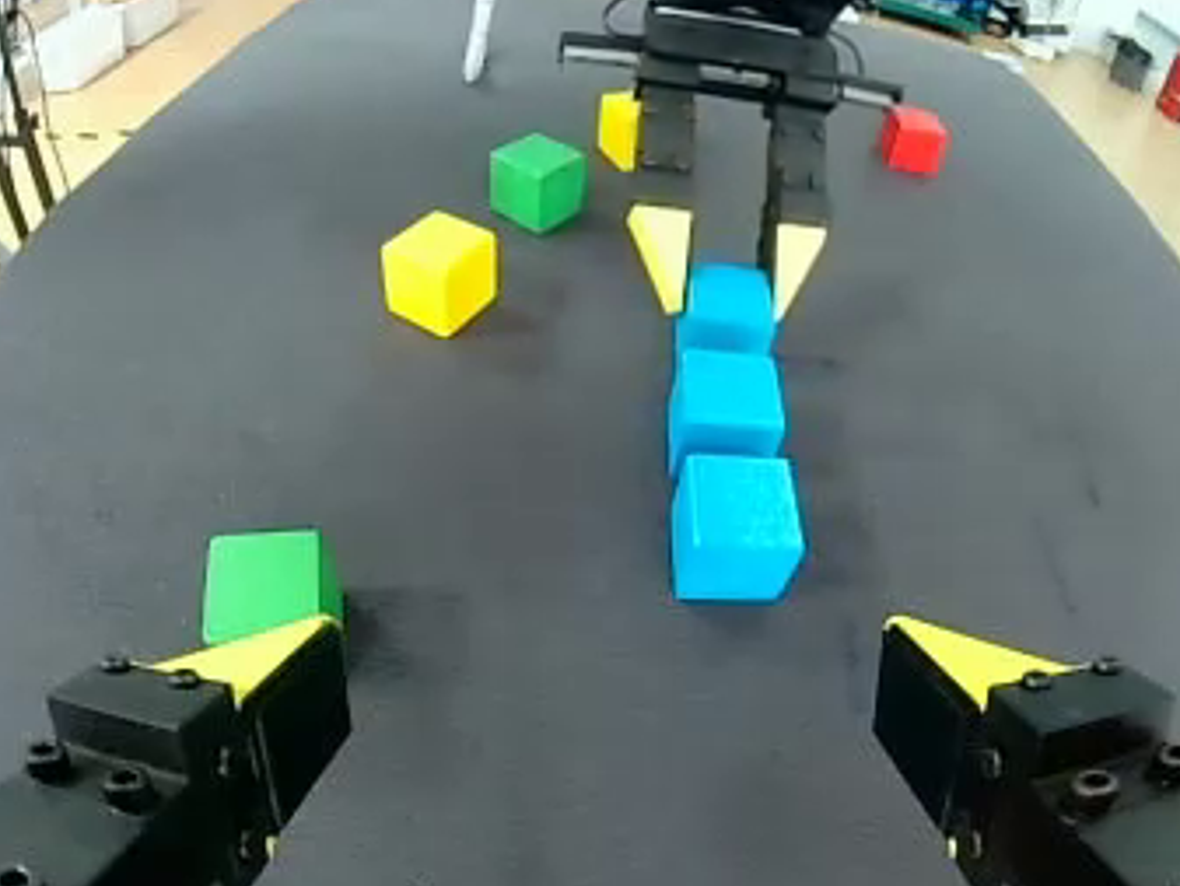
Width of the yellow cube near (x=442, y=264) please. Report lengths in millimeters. Approximately 41 mm
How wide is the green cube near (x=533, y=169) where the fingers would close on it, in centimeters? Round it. Approximately 4 cm
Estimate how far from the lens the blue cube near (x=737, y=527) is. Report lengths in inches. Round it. Approximately 7 in
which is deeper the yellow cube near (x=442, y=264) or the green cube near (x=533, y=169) The green cube
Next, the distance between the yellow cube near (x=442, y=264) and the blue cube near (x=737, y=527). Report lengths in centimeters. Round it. Approximately 14 cm
